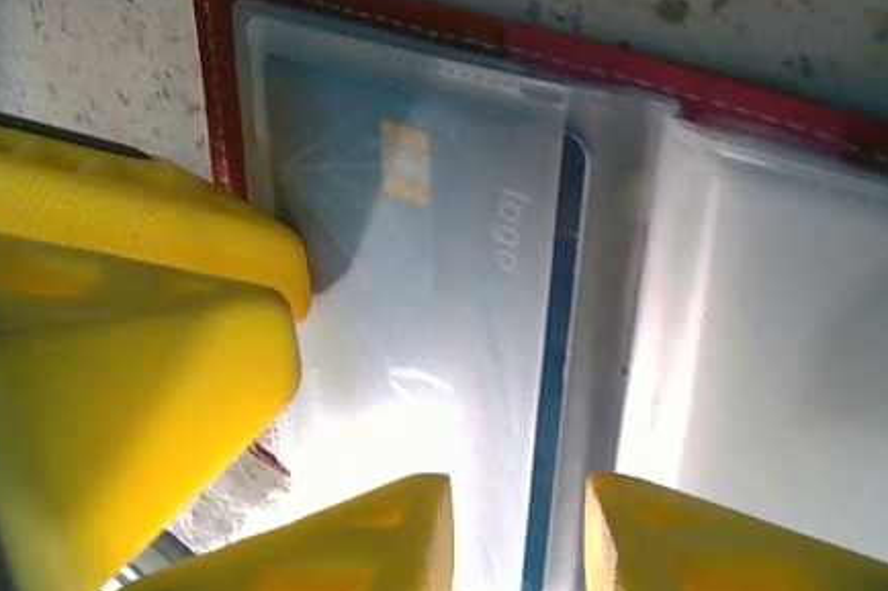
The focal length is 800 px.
**In the gripper's frame, what is the left/right and up/down move toward the blue credit card located at [551, 332], in inches?**
right: 0.2 inches, up: 0.5 inches

**Along the gripper's forward direction, how far do the fingertips have left to the blue credit card located at [551, 332], in inches?**
0.8 inches

